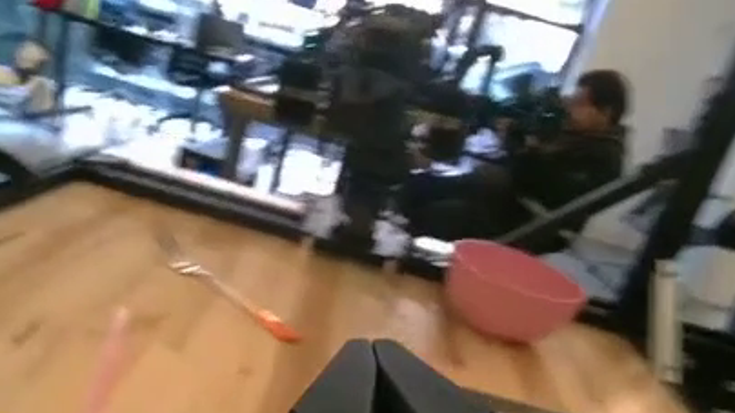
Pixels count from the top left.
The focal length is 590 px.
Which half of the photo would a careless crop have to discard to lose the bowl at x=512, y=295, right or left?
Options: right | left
right

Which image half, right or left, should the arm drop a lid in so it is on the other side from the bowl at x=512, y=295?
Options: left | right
left

